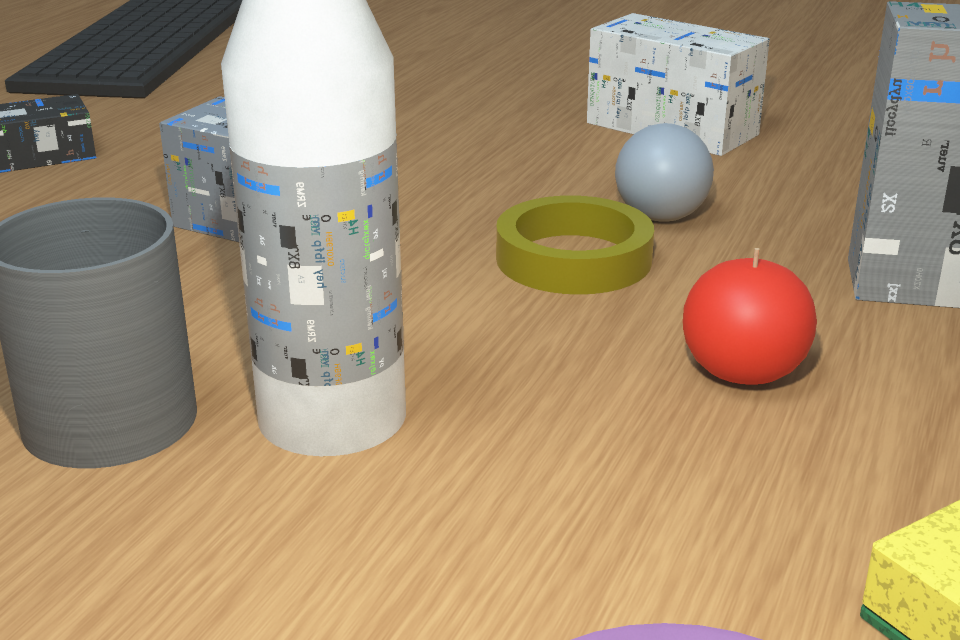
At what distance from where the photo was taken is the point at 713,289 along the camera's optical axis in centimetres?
63.6

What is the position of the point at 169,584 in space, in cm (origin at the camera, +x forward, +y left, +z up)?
(51.8, 13.1, -11.1)

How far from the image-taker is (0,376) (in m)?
0.669

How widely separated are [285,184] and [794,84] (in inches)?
28.26

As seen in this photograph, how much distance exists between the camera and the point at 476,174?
0.932 m

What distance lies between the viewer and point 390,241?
57.2 cm

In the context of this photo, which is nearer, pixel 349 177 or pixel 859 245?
pixel 349 177

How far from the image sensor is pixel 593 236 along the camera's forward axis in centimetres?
82.9

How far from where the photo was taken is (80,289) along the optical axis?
0.549 meters

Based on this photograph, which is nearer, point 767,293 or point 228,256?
point 767,293

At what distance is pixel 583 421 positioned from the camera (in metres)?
0.628

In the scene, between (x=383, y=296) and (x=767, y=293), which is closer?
(x=383, y=296)

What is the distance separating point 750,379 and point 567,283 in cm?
15.1

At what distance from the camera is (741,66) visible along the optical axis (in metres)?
0.945

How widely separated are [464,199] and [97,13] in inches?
26.62

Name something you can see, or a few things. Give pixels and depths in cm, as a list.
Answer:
- box [677,79]: 96.3 cm
- ball [664,172]: 81.0 cm

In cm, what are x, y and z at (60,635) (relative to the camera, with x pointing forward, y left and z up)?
(49.1, 16.7, -12.6)

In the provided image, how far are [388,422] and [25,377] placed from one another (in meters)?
0.172
